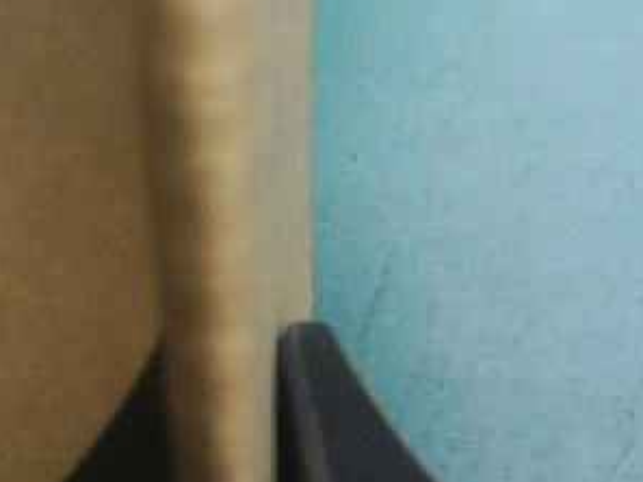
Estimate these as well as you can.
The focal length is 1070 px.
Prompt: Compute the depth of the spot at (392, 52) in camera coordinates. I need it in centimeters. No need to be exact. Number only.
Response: 38

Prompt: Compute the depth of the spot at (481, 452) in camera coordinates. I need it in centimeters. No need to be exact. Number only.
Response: 34

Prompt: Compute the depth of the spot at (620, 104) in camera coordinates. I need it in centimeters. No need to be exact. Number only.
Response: 37

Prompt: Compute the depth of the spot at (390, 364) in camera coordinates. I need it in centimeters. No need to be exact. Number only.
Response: 35

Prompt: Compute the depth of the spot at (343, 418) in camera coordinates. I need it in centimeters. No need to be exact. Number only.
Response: 10

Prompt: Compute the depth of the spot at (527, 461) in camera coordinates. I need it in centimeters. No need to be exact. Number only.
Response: 33

